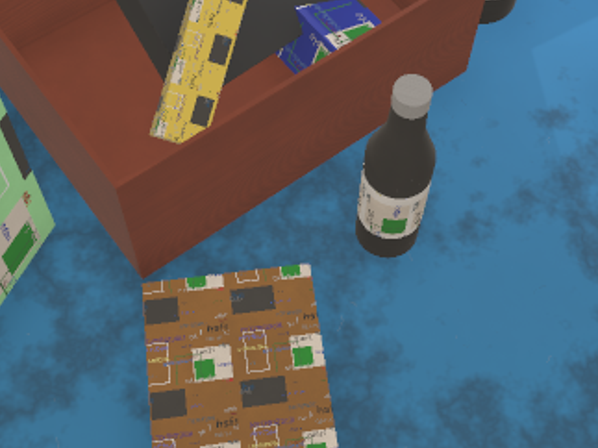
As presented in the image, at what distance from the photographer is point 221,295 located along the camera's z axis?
2.928 ft

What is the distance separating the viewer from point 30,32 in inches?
40.73

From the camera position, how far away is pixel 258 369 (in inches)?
33.91

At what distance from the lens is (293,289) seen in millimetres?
895

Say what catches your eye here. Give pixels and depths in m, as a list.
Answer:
- box (208, 34): 0.871 m
- bottle (397, 173): 0.811 m

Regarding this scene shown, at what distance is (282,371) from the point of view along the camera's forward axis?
86.1 centimetres

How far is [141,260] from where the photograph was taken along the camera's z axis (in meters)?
0.898

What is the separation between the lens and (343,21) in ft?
3.196

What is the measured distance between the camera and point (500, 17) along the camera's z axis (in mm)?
1071
